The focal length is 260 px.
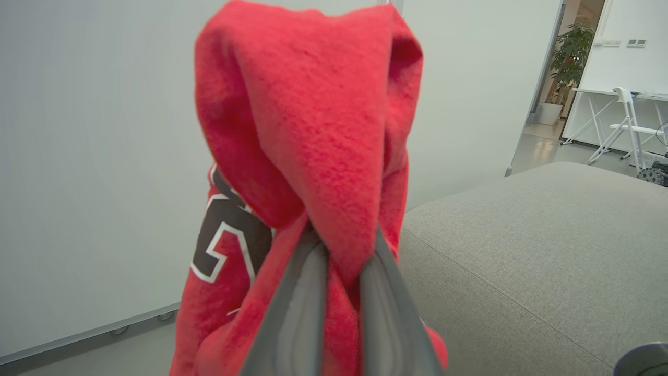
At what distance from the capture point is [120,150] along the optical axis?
1.459 feet

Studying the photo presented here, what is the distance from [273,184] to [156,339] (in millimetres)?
747

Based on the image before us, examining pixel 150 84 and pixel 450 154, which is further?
pixel 450 154

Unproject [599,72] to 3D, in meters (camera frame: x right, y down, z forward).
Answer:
(3.268, -1.315, 2.958)

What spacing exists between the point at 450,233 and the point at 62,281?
29.77 inches

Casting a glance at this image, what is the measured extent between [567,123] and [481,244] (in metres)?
4.11

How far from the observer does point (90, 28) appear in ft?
1.19

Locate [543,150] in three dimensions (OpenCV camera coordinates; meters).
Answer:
(2.465, -0.346, 2.932)

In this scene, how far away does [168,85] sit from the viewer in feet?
1.47

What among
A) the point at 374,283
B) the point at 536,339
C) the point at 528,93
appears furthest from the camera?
the point at 528,93

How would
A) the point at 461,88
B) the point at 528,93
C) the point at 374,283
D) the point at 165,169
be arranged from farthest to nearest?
the point at 528,93 → the point at 461,88 → the point at 165,169 → the point at 374,283

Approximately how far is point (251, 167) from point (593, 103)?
448.1 centimetres

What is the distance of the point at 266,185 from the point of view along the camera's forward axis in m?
0.09

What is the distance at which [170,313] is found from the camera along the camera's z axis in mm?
652

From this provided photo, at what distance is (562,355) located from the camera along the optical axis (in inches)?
12.07

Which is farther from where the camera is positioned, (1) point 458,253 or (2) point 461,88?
(2) point 461,88

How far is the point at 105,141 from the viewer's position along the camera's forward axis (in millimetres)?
427

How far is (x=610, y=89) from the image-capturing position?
287.2 centimetres

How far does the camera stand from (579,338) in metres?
0.31

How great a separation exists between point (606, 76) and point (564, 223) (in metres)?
3.93

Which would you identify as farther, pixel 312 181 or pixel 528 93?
pixel 528 93

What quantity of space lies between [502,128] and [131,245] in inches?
54.38

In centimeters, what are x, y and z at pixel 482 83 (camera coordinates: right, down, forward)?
(55.5, -35.9, 93.9)
